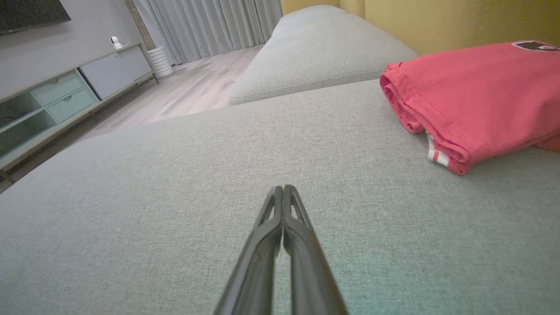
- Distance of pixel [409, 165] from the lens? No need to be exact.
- It's about 20cm away.
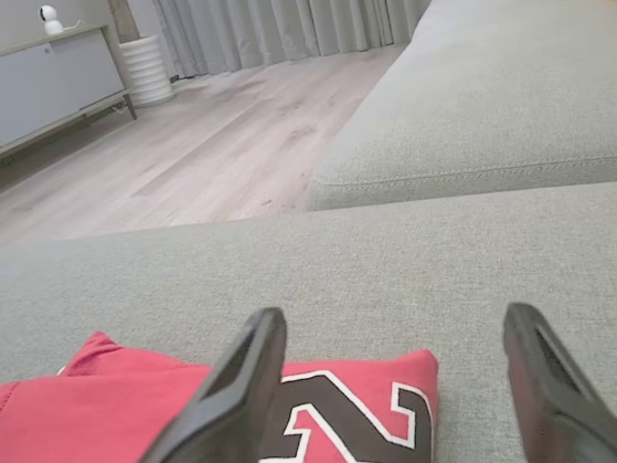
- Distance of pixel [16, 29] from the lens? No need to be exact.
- It's about 299cm away.
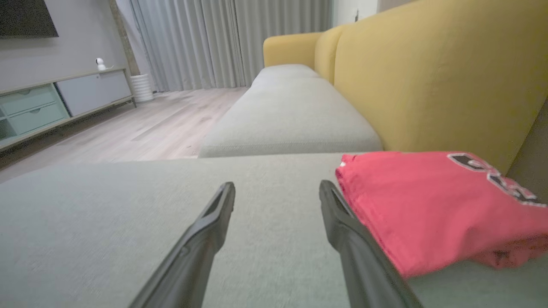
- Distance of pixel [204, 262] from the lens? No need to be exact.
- It's about 7cm away.
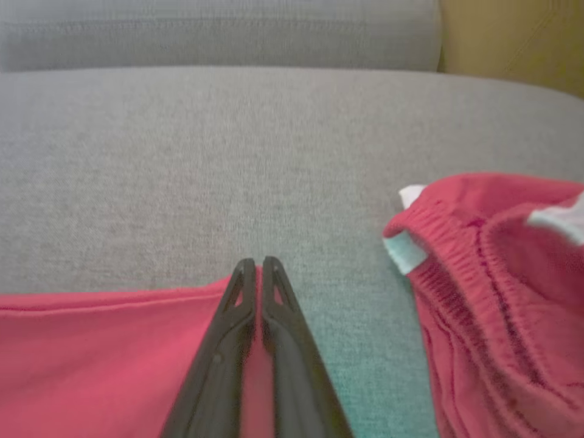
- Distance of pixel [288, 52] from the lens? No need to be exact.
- It's about 34cm away.
